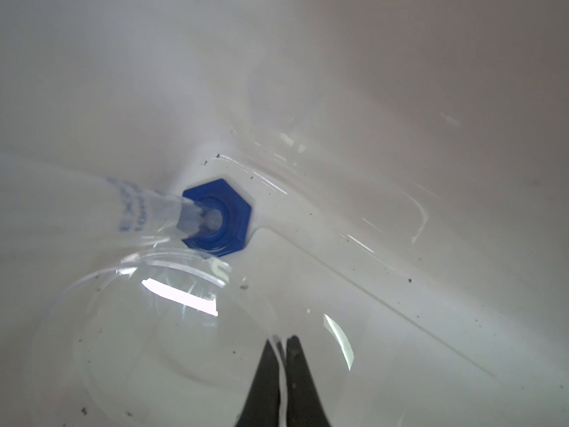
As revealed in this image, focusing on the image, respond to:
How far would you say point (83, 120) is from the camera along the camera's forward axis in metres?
0.133

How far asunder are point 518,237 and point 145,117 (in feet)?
0.760

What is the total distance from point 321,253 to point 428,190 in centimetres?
7.2

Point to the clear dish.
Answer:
(163, 333)

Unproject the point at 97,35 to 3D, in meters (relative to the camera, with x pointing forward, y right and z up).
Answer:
(0.134, -0.105, 0.094)

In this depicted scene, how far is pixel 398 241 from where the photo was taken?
0.465 feet

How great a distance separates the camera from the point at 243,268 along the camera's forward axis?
0.449 ft

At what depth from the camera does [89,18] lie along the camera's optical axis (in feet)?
0.437

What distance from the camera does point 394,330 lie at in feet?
0.464

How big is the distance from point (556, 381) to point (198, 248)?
0.230 meters

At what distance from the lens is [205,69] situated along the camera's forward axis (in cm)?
13.8

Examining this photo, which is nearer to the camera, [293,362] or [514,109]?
[293,362]

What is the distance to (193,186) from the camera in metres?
0.134

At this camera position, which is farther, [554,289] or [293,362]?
[554,289]

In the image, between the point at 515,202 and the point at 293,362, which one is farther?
the point at 515,202

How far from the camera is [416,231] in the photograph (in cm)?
14.2

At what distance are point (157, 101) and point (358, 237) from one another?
0.451 feet

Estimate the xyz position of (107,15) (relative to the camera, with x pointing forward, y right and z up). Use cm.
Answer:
(13.4, -10.0, 10.5)
